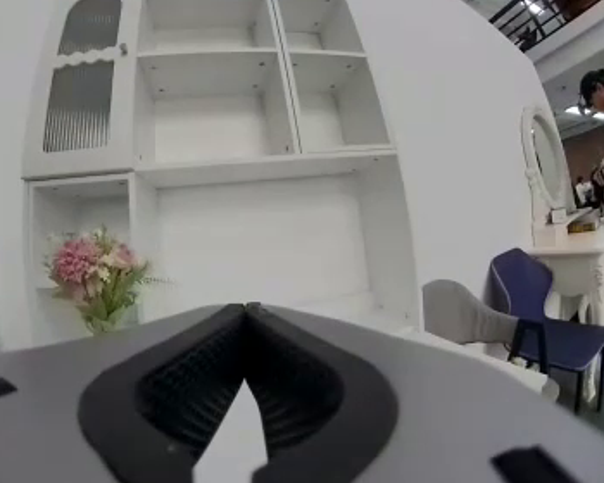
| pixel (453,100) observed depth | 1.148 m |
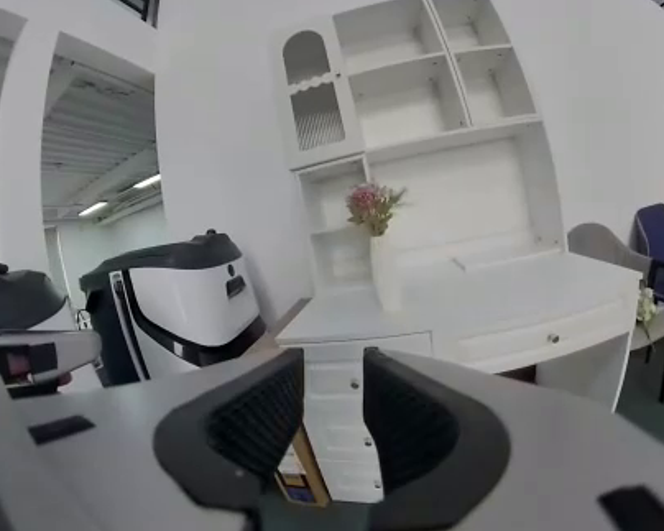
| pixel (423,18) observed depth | 0.726 m |
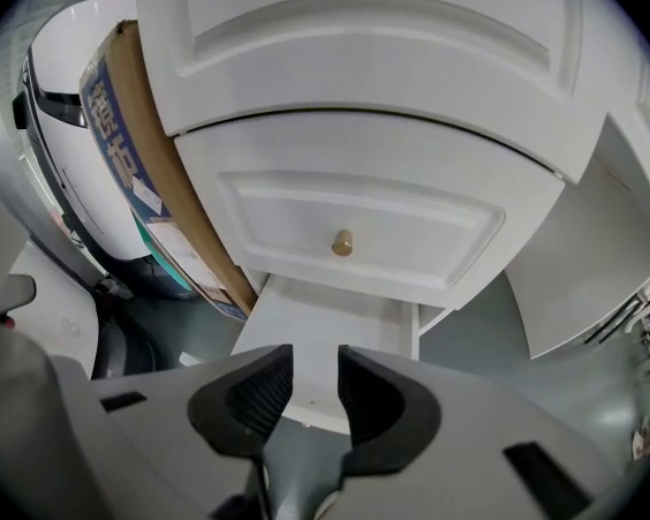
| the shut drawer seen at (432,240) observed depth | 0.157 m |
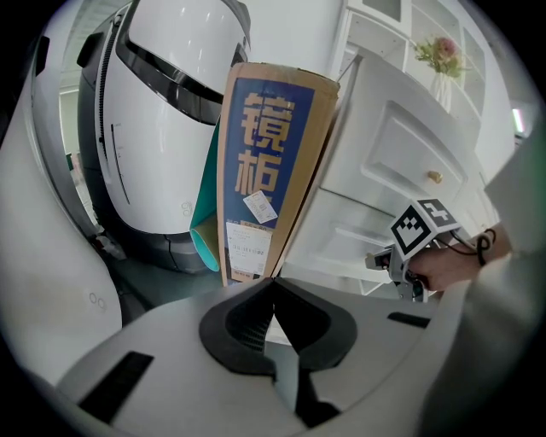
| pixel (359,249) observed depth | 0.270 m |
